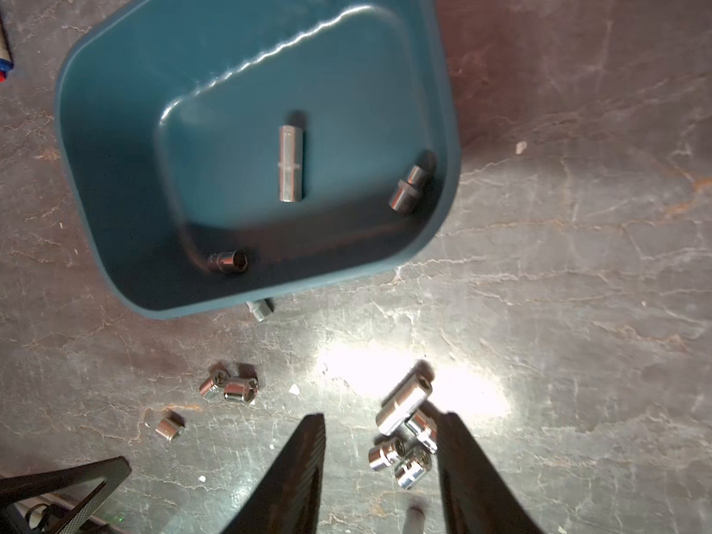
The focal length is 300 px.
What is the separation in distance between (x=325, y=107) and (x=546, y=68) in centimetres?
13.8

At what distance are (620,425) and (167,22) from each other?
36.0 centimetres

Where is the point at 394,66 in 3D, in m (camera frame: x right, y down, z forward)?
(0.025, -0.119, 0.186)

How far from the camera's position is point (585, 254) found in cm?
17.2

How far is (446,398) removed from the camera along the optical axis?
0.219 metres

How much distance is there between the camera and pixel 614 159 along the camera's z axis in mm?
159

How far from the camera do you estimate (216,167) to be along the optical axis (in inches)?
9.71

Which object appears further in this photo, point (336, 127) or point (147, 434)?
point (147, 434)

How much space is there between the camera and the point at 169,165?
0.260m

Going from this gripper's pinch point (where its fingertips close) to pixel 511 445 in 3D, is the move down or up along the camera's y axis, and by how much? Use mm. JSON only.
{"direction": "down", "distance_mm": 69}

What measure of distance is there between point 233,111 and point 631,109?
10.14 inches

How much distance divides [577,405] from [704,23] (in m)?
0.208

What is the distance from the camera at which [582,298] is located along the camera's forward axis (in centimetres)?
17.7

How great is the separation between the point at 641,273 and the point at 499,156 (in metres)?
0.105

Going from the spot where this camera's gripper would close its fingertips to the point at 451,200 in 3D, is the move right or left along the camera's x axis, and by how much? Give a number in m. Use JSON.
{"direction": "right", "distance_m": 0.036}

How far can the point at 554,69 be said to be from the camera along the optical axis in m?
0.161

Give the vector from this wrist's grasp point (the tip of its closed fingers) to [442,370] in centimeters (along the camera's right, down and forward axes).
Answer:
(5.7, 2.1, 12.0)

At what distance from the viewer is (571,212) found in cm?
17.1

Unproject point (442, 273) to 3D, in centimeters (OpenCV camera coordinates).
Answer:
(6.0, 0.4, 20.4)

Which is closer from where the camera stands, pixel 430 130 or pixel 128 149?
pixel 430 130

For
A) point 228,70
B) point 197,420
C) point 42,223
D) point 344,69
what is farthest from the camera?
point 42,223

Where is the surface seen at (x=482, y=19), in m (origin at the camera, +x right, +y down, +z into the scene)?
(0.075, -0.135, 0.169)

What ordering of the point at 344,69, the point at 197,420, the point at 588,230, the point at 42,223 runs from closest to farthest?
the point at 588,230 < the point at 344,69 < the point at 197,420 < the point at 42,223

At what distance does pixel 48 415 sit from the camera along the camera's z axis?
1.307 feet

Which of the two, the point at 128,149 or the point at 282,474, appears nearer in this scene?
the point at 282,474

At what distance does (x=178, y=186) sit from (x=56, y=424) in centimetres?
35.2

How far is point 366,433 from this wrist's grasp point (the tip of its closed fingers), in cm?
17.0
